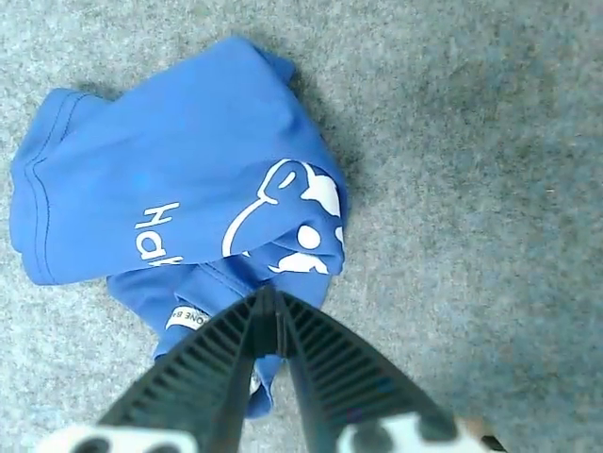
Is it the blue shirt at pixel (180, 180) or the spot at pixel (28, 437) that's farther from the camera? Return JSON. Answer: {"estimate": "spot at pixel (28, 437)"}
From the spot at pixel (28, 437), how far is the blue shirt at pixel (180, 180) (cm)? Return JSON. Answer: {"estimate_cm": 22.4}
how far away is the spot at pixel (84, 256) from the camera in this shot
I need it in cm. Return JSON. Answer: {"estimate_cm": 21.6}
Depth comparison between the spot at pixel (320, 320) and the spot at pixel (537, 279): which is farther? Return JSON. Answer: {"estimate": "spot at pixel (537, 279)"}
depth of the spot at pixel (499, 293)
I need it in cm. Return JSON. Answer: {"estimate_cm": 24.0}
